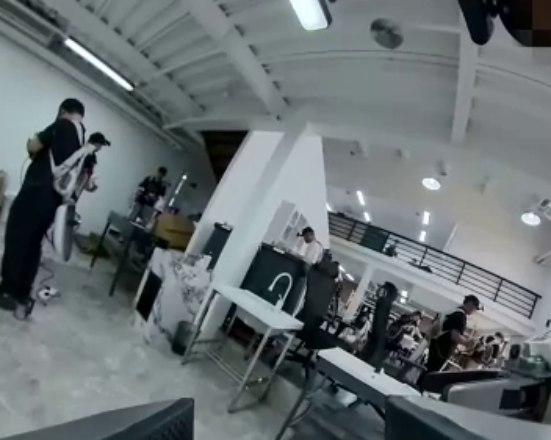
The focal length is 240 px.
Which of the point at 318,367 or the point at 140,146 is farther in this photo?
the point at 140,146

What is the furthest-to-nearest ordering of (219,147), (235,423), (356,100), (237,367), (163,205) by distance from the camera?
(219,147) > (163,205) > (356,100) > (237,367) > (235,423)

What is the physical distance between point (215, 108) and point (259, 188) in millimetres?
1993

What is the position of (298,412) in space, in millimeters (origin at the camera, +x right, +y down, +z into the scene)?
(156, 1452, 1398)

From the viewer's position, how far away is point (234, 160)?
10.768 feet

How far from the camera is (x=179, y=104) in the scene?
375.2cm

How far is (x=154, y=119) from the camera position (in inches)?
176.76

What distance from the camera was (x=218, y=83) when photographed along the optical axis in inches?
122.15

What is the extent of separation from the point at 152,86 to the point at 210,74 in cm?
135.9

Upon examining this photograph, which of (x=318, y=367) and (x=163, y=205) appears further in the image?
(x=163, y=205)

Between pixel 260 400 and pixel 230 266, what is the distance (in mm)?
1284

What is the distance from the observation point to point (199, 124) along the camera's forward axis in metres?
3.91

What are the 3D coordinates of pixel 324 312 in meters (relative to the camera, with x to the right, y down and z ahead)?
(0.514, 0.950, 2.281)

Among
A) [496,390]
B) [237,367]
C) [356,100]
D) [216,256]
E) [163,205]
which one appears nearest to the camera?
[496,390]

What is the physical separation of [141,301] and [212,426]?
1386mm

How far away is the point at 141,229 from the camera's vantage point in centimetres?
266.4

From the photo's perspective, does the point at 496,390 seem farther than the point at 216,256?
No

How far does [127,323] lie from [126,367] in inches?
30.05

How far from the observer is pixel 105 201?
14.260 ft

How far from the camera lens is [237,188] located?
3.27m

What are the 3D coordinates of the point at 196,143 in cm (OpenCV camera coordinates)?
(-164.8, -165.1, 501.2)

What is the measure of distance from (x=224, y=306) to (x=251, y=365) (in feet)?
3.03

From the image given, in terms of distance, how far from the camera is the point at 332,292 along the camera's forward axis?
7.905 ft
